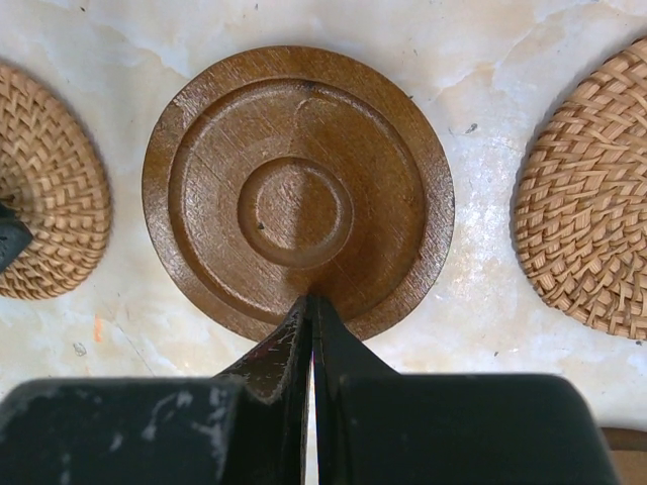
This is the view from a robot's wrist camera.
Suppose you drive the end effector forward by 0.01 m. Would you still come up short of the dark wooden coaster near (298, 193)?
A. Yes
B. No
A.
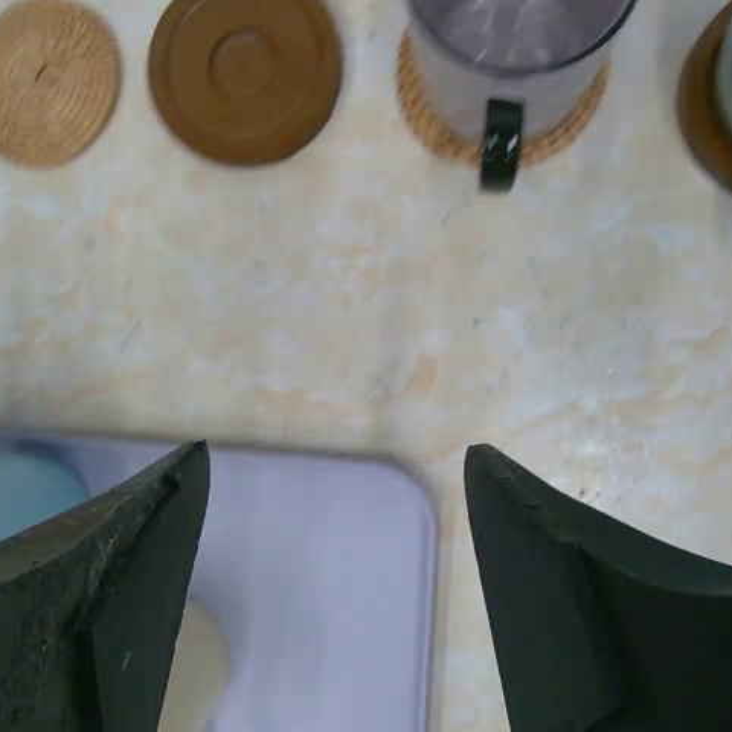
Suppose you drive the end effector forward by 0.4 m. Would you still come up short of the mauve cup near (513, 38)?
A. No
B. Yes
A.
